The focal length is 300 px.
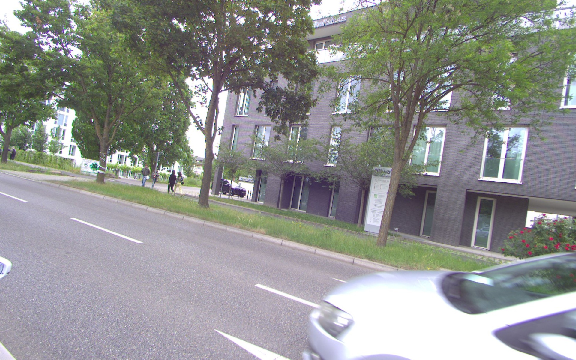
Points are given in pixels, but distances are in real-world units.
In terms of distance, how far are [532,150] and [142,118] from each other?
852 inches

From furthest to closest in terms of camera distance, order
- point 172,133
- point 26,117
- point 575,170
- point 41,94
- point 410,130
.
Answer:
point 172,133 → point 26,117 → point 41,94 → point 575,170 → point 410,130

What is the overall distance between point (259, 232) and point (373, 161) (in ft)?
30.3

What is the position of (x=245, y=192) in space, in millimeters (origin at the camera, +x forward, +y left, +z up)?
(30745, 4542, -469)

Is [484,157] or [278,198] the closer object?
[484,157]

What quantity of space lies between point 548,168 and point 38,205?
19.8 m

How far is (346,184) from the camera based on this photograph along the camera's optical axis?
16.2 meters

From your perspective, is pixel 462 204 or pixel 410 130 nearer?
pixel 410 130

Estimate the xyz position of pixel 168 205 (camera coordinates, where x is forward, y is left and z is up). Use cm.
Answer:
(1176, 480, -65)

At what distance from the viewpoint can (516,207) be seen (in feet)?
49.3

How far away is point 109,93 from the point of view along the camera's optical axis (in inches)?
656

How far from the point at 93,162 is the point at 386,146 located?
89.8 feet

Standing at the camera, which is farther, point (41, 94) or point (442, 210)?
point (41, 94)

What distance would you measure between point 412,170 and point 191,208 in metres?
9.68

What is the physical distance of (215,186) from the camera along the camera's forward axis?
26360mm

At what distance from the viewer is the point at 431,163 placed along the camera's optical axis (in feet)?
47.6

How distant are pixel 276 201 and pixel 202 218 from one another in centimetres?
1259

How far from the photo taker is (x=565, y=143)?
13141 mm

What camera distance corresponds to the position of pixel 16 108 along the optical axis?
27.0 m

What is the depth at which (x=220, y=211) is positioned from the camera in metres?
11.7

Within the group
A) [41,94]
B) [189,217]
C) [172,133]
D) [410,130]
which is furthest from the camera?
[172,133]

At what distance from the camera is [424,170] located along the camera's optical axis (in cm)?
1489

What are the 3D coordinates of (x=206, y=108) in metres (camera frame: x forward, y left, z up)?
(11.80, 3.30, 3.06)
